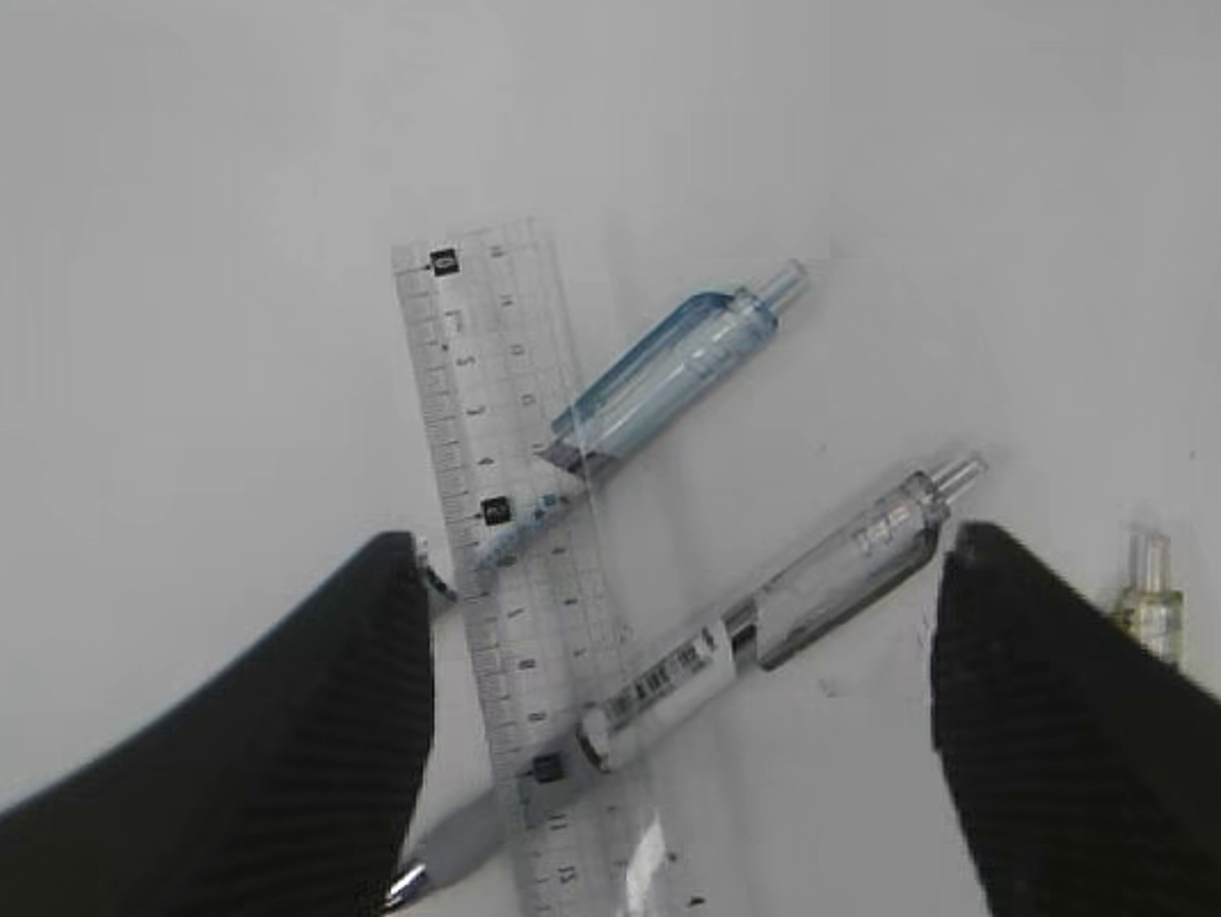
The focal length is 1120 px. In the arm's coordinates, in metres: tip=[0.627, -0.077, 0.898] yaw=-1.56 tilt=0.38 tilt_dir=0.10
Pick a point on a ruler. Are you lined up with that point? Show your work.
Ruler: pixel (513, 577)
Going straight down, the gripper lands at: (684, 426)
Gap right in the picture ~ -0.033 m
Gap up in the picture ~ -0.030 m
Picture right, in the arm's axes = (cos(yaw), sin(yaw)) = (cos(-1.56), sin(-1.56)) = (0.011, -1.000)
Picture up, in the arm's axes = (-sin(yaw), cos(yaw)) = (1.000, 0.011)
Move = gap right * picture right + gap up * picture up = -0.033 * (0.011, -1.000) + (-0.030) * (1.000, 0.011) = (-0.030, 0.033) m
Goal = tip + move = (0.627, -0.077) + (-0.030, 0.033) = (0.597, -0.044) m
Length of the move = sqrt((-0.030)**2 + 0.033**2) = 0.045 m
Lined up (within 0.02 m)? 0.045 >= 0.02, so no
